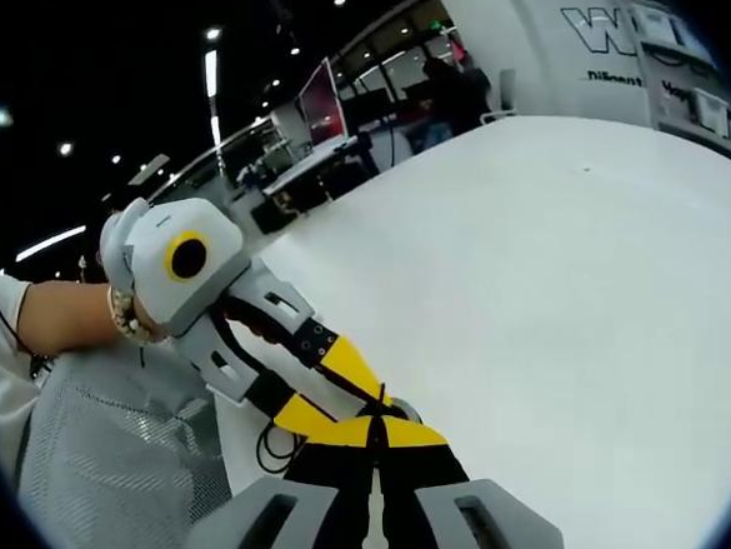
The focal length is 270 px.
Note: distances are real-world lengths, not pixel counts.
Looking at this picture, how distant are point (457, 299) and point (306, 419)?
150mm

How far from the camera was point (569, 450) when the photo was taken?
0.275 ft

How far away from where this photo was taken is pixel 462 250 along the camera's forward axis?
258 millimetres

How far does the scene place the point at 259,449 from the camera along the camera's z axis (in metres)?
0.166

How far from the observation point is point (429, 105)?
1.720 m

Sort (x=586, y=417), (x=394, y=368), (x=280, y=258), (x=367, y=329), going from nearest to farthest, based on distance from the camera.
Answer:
(x=586, y=417) < (x=394, y=368) < (x=367, y=329) < (x=280, y=258)

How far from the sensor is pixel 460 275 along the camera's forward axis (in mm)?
231

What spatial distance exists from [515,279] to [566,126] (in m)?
0.674

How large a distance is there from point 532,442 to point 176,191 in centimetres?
539.9

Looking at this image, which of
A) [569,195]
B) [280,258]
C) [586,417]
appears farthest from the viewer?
[280,258]

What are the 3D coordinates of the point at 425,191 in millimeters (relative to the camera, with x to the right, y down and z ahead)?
(101, -141, 428)

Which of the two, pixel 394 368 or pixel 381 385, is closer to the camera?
pixel 381 385

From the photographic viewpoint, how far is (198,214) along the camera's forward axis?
0.119 meters

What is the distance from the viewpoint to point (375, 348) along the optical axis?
207 mm

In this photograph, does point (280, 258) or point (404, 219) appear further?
point (280, 258)

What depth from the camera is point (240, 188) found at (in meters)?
3.293

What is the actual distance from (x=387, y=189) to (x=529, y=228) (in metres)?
0.326

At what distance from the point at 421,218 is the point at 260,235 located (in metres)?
3.416

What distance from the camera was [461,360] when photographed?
0.538 feet

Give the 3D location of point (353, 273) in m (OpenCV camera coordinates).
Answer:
(-0.015, -0.001, 0.312)

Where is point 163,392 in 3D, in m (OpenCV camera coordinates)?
(-0.231, 0.129, 0.211)

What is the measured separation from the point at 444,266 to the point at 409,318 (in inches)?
2.72

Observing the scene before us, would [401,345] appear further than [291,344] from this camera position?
Yes
